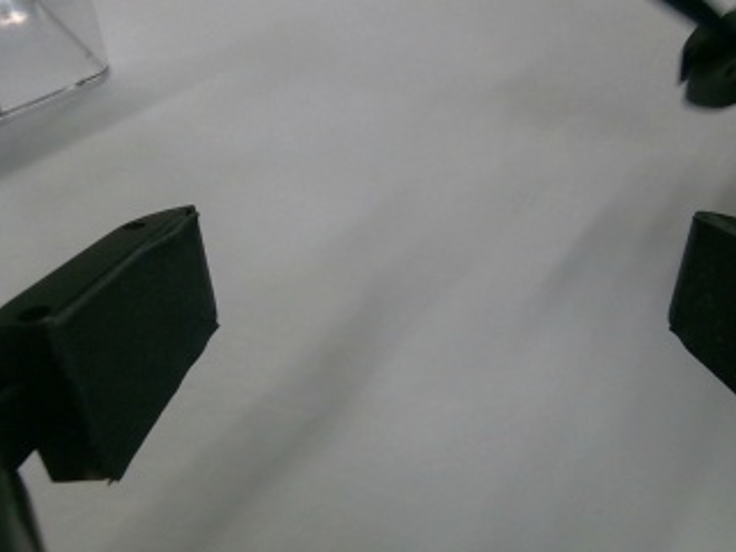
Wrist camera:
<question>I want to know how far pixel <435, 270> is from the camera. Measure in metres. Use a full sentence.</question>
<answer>Pixel <435, 270> lies at roughly 0.201 metres from the camera.</answer>
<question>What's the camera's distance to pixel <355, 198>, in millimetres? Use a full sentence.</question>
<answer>Along the camera's viewing axis, pixel <355, 198> is 207 millimetres out.</answer>
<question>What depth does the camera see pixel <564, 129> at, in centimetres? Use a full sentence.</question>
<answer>In camera coordinates, pixel <564, 129> has a depth of 25.7 centimetres.</answer>
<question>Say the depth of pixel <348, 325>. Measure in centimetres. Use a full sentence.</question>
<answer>Looking through the camera, pixel <348, 325> is about 18.3 centimetres away.</answer>
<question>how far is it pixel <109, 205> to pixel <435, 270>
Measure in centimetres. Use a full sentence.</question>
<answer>Between pixel <109, 205> and pixel <435, 270>, the distance is 12.1 centimetres.</answer>
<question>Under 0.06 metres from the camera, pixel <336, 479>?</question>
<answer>No.</answer>
